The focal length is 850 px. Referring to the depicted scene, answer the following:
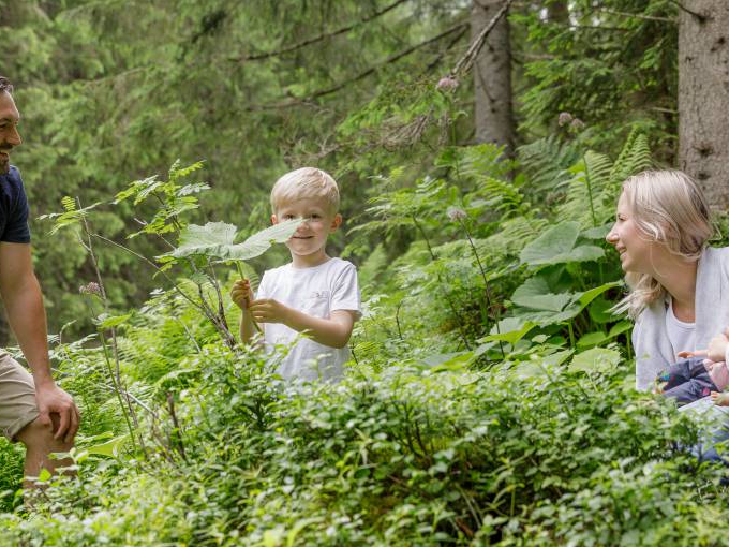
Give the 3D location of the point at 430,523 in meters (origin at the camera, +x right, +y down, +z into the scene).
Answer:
(0.17, 0.66, 2.29)

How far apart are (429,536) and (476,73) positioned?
670 centimetres

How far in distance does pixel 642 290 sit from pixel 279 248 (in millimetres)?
12343

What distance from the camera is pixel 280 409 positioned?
2.53 meters

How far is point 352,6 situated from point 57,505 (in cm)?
822

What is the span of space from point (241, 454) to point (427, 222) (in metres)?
3.53

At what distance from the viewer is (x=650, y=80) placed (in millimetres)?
7274

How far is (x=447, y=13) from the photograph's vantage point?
10993mm

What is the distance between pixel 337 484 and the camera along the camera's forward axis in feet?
7.37

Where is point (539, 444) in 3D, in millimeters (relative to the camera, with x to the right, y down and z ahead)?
(486, 475, 2405)

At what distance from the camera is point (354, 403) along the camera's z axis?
2432mm

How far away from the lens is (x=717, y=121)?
5194 millimetres

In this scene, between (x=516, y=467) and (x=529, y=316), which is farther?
(x=529, y=316)

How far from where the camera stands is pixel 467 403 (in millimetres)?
2449

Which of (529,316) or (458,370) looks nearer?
(458,370)

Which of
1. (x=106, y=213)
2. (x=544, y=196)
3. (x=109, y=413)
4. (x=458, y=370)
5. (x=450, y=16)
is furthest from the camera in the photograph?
(x=106, y=213)

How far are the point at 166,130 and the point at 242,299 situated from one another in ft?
22.0

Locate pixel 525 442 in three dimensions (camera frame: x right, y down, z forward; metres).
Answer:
(0.45, 0.47, 2.40)

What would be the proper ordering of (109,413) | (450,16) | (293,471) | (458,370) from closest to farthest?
(293,471)
(458,370)
(109,413)
(450,16)

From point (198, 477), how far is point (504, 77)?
259 inches

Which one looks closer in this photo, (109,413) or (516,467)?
(516,467)

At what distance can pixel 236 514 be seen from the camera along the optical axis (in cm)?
234

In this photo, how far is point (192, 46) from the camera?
9.34 meters
